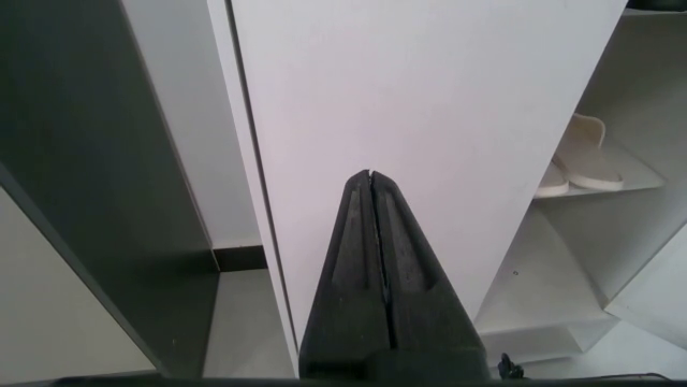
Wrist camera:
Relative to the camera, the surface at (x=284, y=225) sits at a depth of 322 mm.
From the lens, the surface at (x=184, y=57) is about 498 mm away.
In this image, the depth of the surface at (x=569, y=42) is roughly 241 mm.
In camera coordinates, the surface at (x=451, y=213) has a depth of 347 mm.
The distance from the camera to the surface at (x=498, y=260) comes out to 414 mm.
